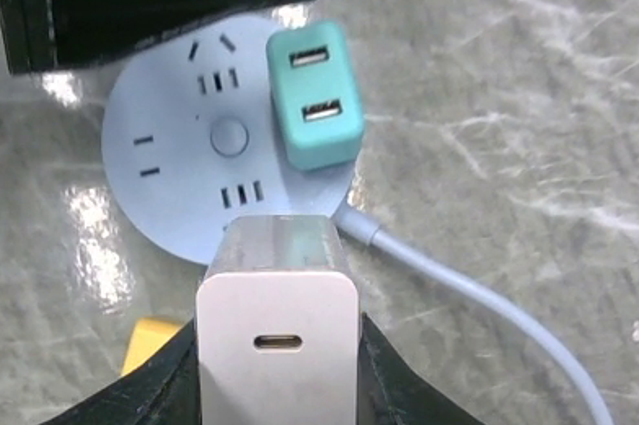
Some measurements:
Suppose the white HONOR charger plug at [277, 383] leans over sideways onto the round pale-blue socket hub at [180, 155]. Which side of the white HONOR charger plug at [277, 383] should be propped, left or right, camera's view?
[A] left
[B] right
A
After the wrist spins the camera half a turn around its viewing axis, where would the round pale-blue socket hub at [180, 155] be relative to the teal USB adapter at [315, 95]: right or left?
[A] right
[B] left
A
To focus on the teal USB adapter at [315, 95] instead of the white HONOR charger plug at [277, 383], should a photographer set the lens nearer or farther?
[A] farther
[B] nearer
A
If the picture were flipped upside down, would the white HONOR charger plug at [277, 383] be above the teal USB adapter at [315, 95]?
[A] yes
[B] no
A
